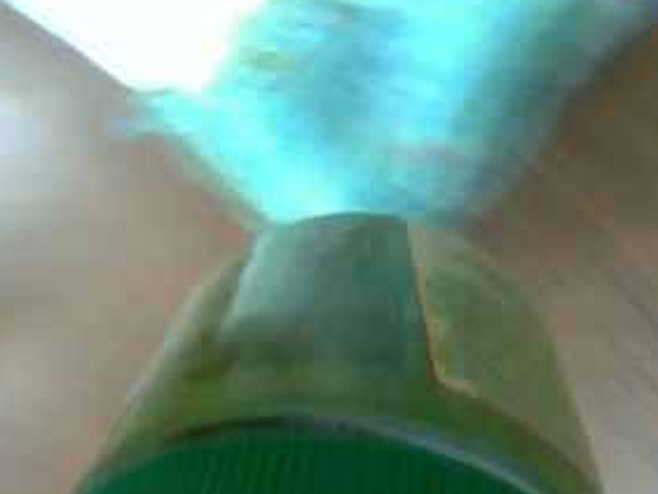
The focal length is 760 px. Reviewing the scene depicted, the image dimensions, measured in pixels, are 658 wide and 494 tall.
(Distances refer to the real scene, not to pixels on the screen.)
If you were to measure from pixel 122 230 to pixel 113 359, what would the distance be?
0.164 ft

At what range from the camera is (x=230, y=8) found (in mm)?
188

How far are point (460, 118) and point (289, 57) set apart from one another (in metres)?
0.042

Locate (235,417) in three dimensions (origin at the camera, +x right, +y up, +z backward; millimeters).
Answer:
(-9, -17, -74)

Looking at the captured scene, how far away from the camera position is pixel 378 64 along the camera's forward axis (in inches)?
7.00

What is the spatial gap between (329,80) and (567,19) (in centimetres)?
5.5

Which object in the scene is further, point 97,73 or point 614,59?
point 97,73

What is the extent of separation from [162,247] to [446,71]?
0.116 metres

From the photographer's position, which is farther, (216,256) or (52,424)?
(52,424)

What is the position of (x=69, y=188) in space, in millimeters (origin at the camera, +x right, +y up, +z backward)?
(-89, 20, -260)

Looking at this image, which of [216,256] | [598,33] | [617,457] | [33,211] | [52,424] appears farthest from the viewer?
[52,424]

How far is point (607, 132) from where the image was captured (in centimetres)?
18.5

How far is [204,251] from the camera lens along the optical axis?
242mm

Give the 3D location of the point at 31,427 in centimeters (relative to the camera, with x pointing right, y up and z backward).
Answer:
(-12.1, -7.3, -30.0)

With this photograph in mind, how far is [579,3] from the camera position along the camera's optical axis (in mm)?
174

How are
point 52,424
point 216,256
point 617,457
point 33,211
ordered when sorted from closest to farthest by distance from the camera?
point 617,457, point 216,256, point 33,211, point 52,424

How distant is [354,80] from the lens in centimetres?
18.0

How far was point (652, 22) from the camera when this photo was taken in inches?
6.94

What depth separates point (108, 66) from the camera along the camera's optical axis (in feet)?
0.789

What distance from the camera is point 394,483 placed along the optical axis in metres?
0.067

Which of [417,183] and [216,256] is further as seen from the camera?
[216,256]

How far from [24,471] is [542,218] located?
23.8cm
